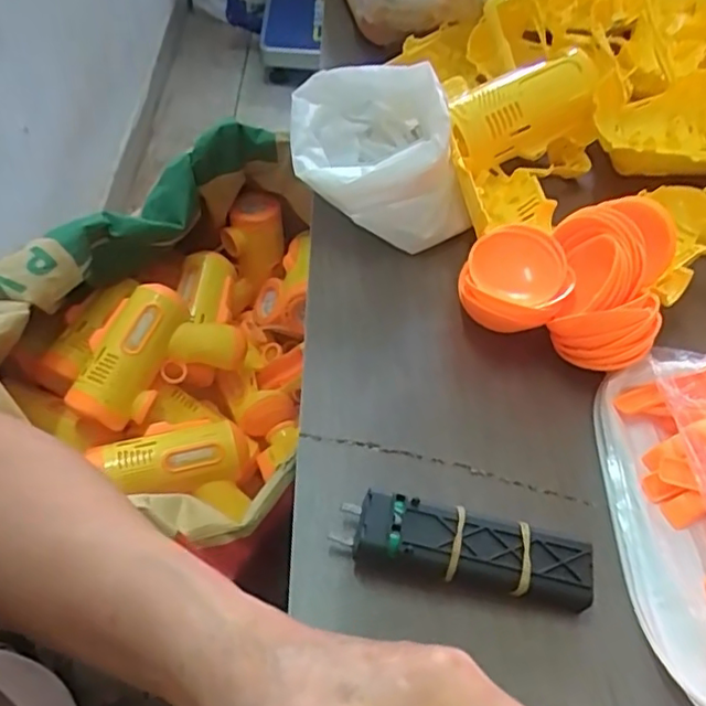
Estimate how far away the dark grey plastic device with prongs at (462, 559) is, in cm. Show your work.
Edges: (331, 538), (592, 596)
Actual size: about 12.6 cm
Apparent size = sqrt((592 - 331)^2 + (596 - 538)^2) = 267 px
Focal length: about 660 px
Depth = focal length * actual size / apparent size = 660 * 12.6 / 267 = 31.1 cm
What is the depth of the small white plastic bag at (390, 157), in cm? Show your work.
Edges: (408, 65), (409, 254)
Actual size: about 13.0 cm
Apparent size = sqrt((409 - 408)^2 + (254 - 65)^2) = 189 px
Depth = focal length * actual size / apparent size = 660 * 13.0 / 189 = 45.4 cm
